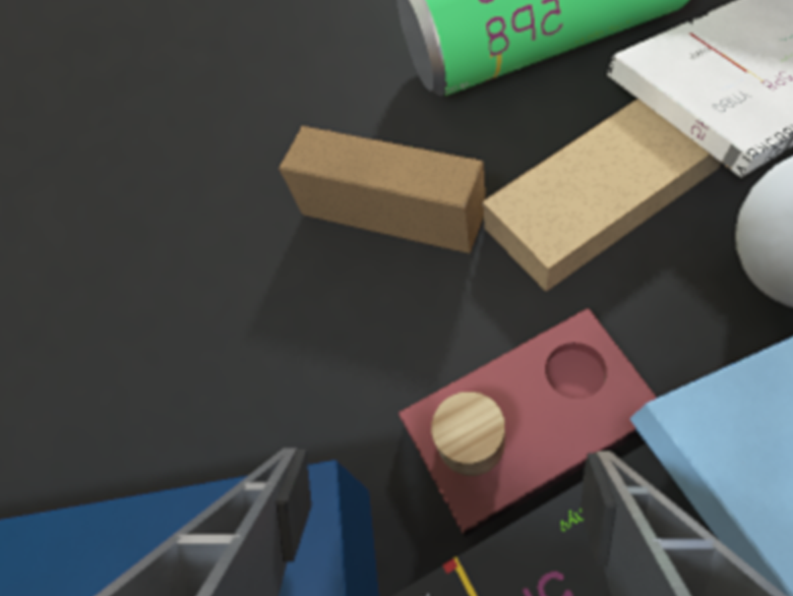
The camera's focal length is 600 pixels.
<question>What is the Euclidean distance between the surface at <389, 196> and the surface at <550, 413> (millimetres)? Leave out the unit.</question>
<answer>104</answer>
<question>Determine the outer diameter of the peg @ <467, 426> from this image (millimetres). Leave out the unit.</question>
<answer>23</answer>
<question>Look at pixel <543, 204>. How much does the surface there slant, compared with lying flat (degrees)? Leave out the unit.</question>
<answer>0</answer>
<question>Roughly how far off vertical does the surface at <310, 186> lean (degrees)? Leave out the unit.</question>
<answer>0</answer>
